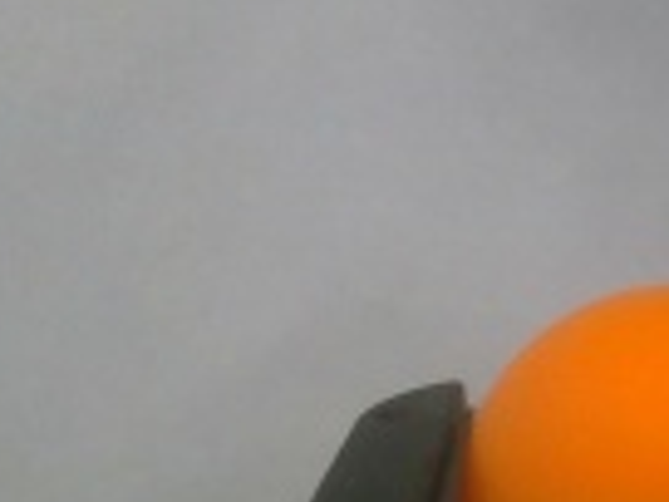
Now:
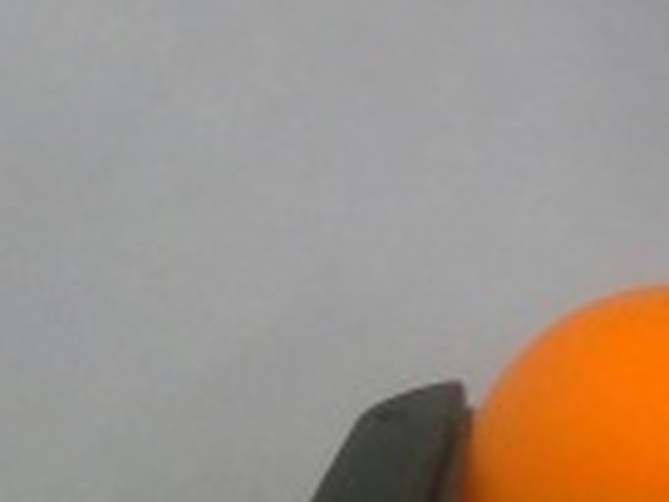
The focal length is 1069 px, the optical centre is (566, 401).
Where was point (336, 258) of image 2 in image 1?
[127, 270]
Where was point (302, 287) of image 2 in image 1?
[84, 308]
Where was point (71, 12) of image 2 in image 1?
out of view
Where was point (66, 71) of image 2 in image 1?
out of view
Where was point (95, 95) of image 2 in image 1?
out of view
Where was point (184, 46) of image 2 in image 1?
out of view
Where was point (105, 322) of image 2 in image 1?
out of view
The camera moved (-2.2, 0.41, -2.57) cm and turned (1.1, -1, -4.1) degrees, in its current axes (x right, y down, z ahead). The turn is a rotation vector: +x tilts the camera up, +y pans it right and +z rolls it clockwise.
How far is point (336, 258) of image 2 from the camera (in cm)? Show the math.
Match in image 1: (127, 270)
Lens distortion: small
Corrected for the turn = (127, 270) rotated by (-1.1, 1, 4.1) degrees = (159, 262)
Disparity in x = 159 - 336 = -177 px
Pixels from centre = 159 - 566 = -407 px
Depth = (focal length × move right - pixels from centre × move ahead) / disparity = (1069 × (-2.2) - (-407) × (-2.57)) / (-177) = (-2351.8 - 1045.99) / (-177) = -3397.79 / (-177) = 19.2 cm
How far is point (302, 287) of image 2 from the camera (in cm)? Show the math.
Match in image 1: (84, 308)
Lens distortion: small
Corrected for the turn = (84, 308) rotated by (-1.1, 1, 4.1) degrees = (114, 296)
Disparity in x = 114 - 302 = -188 px
Pixels from centre = 114 - 566 = -452 px
Depth = (focal length × move right - pixels from centre × move ahead) / disparity = (1069 × (-2.2) - (-452) × (-2.57)) / (-188) = (-2351.8 - 1161.64) / (-188) = -3513.44 / (-188) = 18.7 cm
